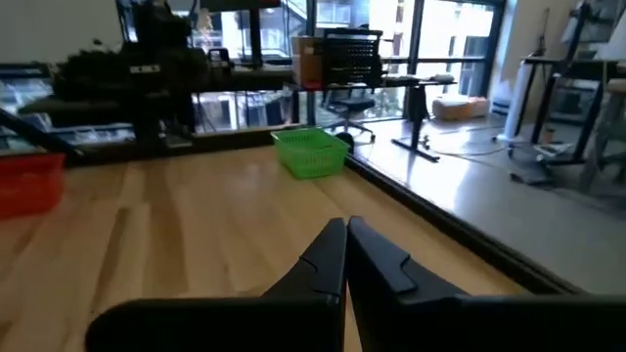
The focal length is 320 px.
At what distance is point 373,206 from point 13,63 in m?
3.14

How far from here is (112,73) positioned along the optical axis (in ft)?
2.12

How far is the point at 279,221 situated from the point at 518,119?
404.3 centimetres

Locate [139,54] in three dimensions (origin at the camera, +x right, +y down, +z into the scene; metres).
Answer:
(-0.286, -0.196, 0.503)

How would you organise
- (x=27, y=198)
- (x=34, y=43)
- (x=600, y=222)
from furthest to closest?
1. (x=34, y=43)
2. (x=600, y=222)
3. (x=27, y=198)

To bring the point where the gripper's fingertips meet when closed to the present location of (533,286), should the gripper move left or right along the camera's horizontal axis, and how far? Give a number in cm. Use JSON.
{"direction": "right", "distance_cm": 21.0}

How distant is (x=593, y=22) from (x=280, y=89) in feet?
10.15

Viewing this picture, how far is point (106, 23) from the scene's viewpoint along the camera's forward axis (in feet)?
7.86

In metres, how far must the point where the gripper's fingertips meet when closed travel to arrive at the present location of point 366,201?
0.40

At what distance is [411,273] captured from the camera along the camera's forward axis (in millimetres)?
66

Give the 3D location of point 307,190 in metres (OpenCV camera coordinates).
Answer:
(-0.019, 0.023, 0.544)

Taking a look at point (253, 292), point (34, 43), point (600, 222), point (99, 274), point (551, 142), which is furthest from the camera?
point (551, 142)

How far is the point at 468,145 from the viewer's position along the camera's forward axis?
364.8cm

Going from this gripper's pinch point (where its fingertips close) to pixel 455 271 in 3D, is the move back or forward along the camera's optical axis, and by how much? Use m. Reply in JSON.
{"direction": "forward", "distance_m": 0.243}

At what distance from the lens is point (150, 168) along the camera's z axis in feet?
2.06

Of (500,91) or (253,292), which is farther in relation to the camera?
(500,91)

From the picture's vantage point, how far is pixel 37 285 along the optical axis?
0.32 metres

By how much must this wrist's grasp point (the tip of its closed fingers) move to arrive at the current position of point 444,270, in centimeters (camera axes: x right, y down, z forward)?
(13.0, 8.6, 24.4)

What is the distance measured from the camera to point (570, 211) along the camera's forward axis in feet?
7.30

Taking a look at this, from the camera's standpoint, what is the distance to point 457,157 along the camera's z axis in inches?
127.16

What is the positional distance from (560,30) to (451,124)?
1.93 meters

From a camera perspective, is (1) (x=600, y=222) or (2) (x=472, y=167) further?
(2) (x=472, y=167)

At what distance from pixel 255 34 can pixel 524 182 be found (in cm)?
252.2

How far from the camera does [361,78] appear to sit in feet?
8.27

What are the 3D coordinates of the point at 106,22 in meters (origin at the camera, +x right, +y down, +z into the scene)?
(-1.620, -1.173, 2.395)

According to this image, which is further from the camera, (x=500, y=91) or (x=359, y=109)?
(x=500, y=91)

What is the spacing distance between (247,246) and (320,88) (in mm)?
2219
